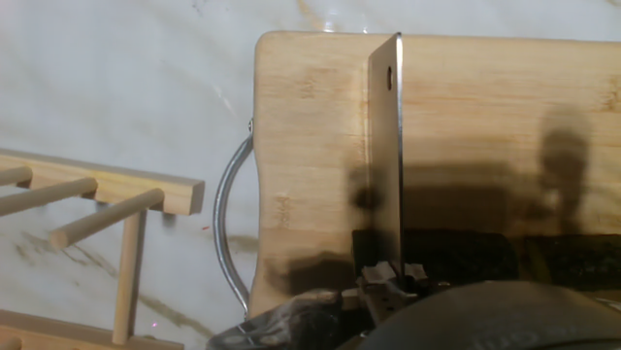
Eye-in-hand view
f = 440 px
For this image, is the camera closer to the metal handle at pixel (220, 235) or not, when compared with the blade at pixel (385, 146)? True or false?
False
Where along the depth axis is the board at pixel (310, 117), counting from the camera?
Somewhere near 259 millimetres.
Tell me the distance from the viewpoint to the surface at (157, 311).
299 millimetres or so.
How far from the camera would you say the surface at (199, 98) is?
280 millimetres.
